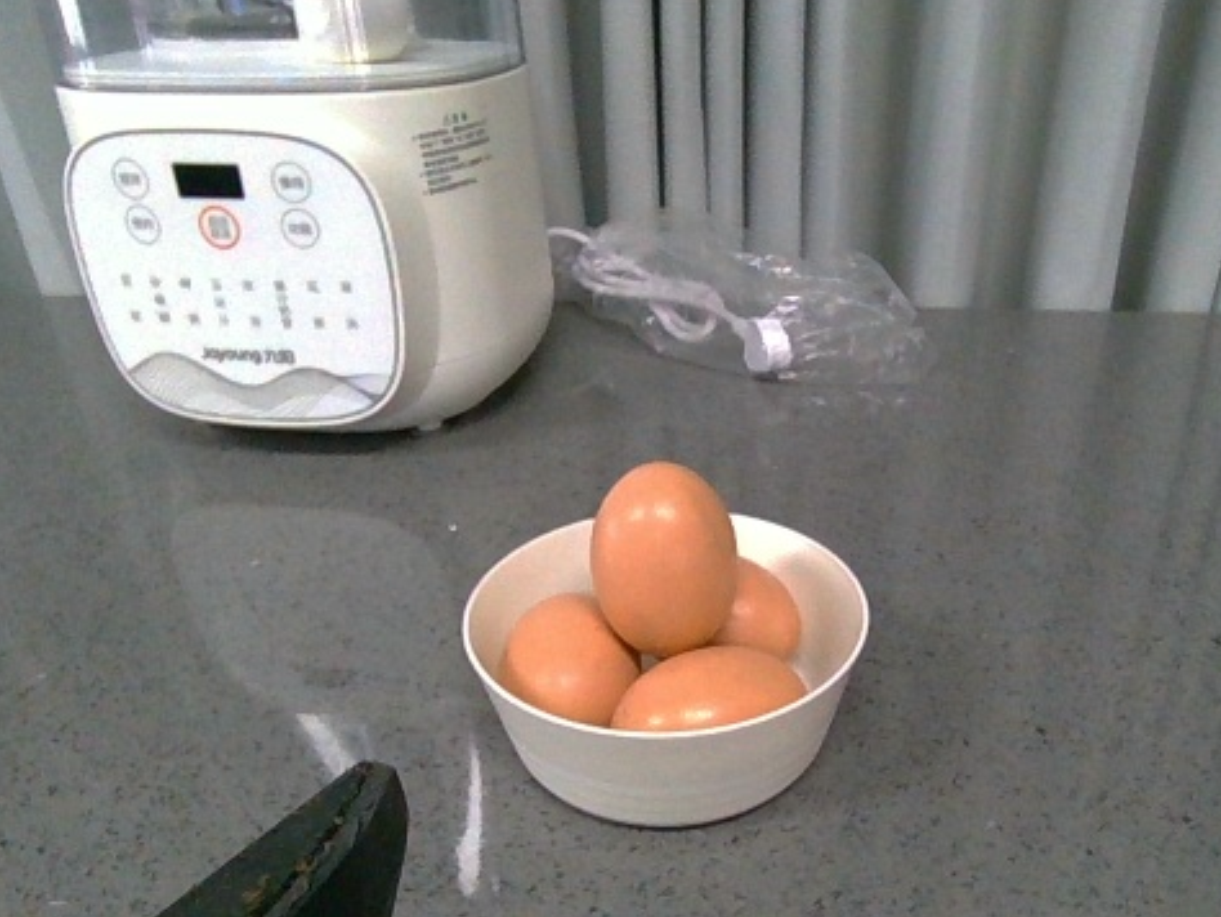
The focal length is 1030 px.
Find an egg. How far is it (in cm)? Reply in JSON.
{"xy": [660, 537], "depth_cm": 28.5}
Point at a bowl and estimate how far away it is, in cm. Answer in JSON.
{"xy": [707, 774], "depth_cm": 26.9}
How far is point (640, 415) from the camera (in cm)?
55.0
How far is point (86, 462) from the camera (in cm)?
50.3
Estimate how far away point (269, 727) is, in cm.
32.8
